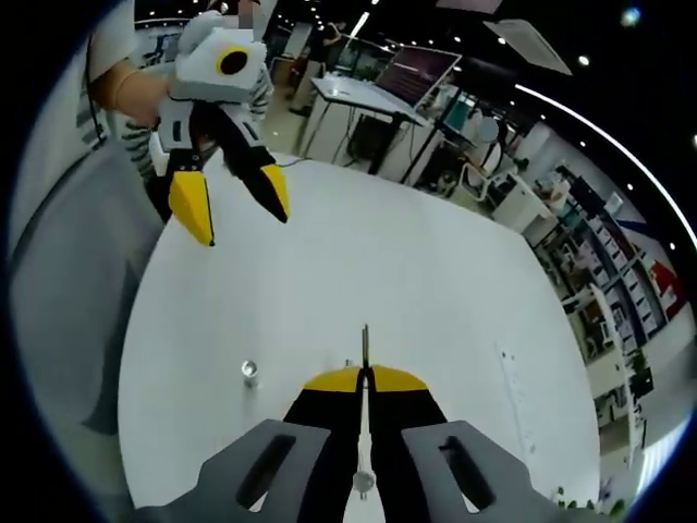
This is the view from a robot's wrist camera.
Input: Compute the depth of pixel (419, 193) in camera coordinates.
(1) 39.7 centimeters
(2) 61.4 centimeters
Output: (2)
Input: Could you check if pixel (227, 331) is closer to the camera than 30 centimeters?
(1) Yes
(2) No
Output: (1)
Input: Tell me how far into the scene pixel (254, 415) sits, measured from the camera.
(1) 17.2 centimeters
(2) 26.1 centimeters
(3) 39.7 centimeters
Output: (1)
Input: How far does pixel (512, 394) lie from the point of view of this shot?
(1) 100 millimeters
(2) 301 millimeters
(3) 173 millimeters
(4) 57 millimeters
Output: (2)
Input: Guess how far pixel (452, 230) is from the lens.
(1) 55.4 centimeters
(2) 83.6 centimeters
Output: (1)
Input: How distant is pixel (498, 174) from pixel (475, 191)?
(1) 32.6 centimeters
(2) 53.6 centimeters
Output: (1)
